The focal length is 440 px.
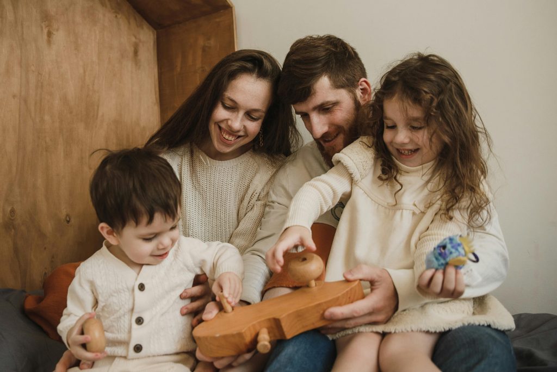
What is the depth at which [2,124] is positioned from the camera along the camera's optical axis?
52.0 inches

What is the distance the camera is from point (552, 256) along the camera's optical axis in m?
1.35

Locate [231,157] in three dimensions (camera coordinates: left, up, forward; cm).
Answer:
(15, 9, 146)

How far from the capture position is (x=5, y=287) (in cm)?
134

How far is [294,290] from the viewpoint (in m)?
1.00

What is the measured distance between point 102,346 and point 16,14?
1.08 m

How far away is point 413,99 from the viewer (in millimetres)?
1008

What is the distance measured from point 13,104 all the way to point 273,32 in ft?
3.06

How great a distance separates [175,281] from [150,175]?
0.86 feet

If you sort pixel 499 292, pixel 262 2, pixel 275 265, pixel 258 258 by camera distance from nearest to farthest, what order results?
pixel 275 265 → pixel 258 258 → pixel 499 292 → pixel 262 2

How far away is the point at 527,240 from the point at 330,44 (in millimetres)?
862

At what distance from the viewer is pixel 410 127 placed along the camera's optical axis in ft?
3.38

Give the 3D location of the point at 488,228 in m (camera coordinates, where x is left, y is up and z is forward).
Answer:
(-0.48, -0.10, 1.01)

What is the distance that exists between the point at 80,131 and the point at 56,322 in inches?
26.7

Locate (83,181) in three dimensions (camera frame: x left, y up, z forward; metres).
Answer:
(0.71, 0.01, 1.59)

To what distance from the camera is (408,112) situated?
3.32 ft

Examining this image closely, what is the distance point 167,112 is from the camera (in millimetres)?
1903

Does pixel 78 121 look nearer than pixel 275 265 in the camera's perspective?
No

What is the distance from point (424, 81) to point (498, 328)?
0.56m

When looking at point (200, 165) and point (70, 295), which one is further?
point (200, 165)

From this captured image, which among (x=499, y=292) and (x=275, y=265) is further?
(x=499, y=292)

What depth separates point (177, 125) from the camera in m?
1.44

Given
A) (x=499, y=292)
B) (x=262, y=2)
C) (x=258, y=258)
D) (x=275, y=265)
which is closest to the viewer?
(x=275, y=265)
